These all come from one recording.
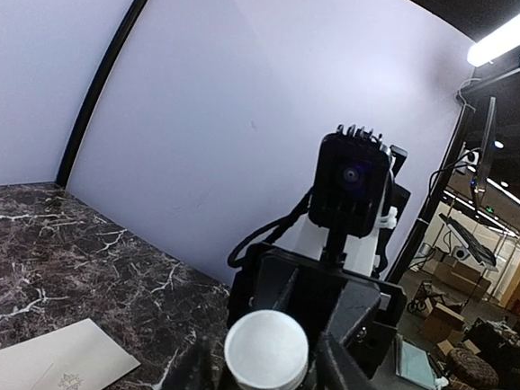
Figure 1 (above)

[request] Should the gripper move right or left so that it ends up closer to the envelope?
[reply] Left.
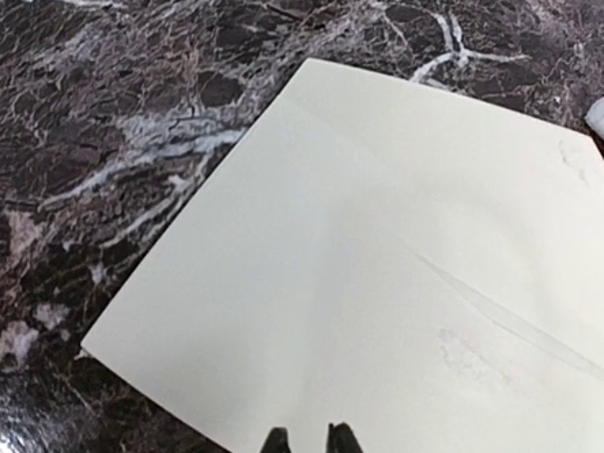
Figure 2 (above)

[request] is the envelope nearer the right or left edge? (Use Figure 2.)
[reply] Right.
